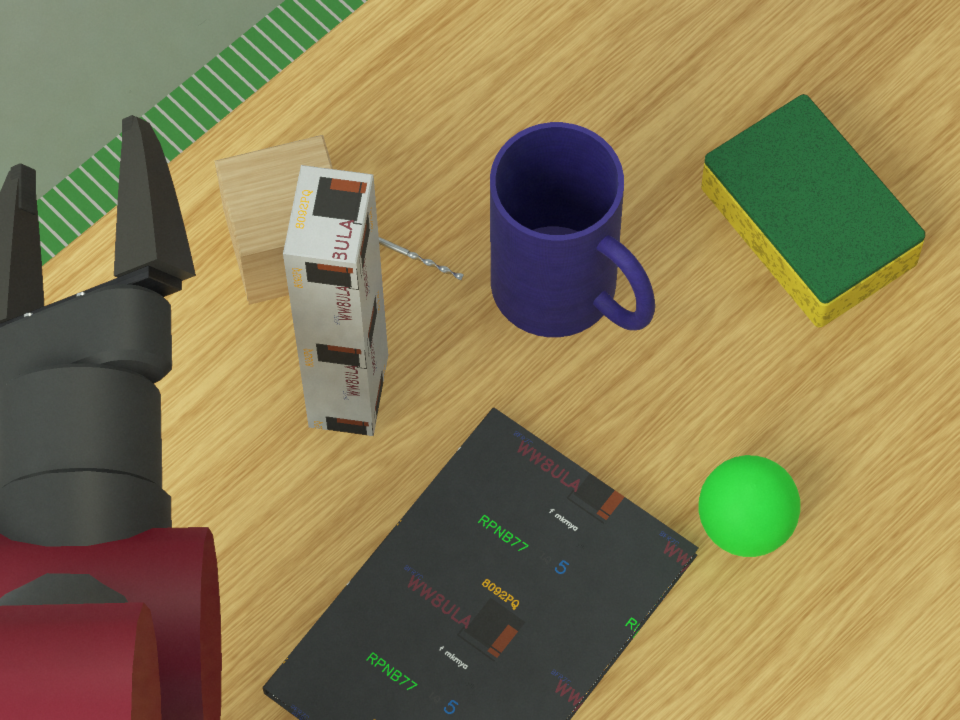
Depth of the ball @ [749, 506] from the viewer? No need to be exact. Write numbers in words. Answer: one hundred fifty centimetres
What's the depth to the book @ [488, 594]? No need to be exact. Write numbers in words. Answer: one hundred fifty-two centimetres
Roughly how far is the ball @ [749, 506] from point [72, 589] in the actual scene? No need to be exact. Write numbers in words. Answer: forty centimetres
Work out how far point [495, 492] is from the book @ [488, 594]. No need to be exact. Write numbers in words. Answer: six centimetres
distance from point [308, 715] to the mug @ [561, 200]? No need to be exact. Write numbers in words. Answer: thirty-one centimetres
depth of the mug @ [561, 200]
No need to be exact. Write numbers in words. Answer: one hundred fifty-nine centimetres
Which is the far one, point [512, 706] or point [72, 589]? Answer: point [512, 706]
